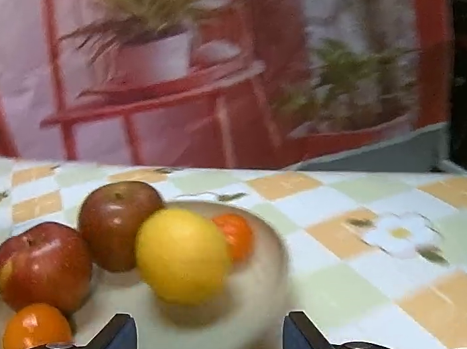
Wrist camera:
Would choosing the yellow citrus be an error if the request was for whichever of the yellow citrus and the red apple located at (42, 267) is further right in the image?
No
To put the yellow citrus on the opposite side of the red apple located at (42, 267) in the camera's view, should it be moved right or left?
Left
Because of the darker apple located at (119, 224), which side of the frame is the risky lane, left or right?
Left
